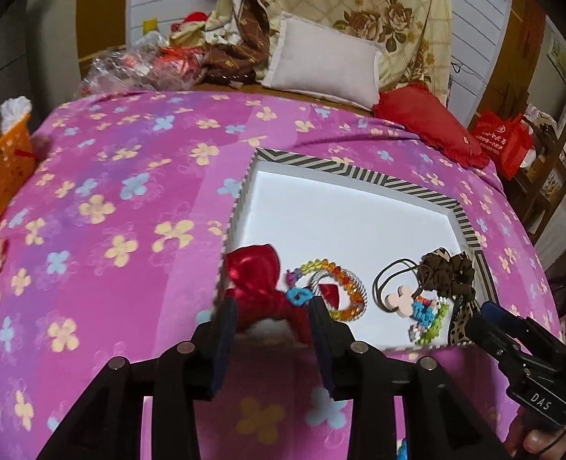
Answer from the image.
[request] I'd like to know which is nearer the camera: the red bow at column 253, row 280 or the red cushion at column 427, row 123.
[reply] The red bow, I think.
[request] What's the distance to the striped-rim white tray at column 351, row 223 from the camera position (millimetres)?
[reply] Maybe 274 mm.
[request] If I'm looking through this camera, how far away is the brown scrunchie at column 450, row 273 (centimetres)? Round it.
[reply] The brown scrunchie at column 450, row 273 sits about 22 cm away.
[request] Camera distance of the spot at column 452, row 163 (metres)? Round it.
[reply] About 0.50 m.
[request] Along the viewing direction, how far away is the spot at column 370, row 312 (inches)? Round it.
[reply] 8 in, roughly.
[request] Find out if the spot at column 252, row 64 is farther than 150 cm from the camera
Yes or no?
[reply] No.
